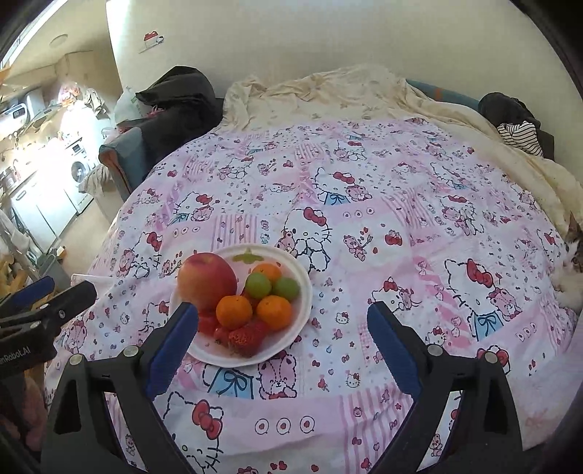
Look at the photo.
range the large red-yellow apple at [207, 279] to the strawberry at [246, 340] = 8.9 cm
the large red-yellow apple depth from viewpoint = 26.3 cm
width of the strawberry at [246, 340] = 3.1 cm
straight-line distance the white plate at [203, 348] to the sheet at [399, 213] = 36.2 cm
